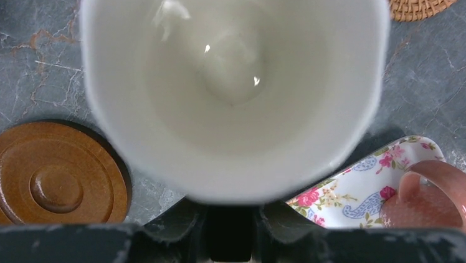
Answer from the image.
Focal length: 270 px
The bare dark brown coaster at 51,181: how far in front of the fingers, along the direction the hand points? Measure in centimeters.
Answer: 2.7cm
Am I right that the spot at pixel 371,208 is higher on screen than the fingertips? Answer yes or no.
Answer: No
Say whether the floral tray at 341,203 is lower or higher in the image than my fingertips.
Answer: Lower
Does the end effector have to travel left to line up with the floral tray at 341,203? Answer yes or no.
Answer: No
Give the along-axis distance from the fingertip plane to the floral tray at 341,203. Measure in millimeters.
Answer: 20mm
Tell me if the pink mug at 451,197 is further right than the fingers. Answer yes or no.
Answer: Yes
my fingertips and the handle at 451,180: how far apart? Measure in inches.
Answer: 4.4in
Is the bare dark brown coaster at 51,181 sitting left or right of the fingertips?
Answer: Left
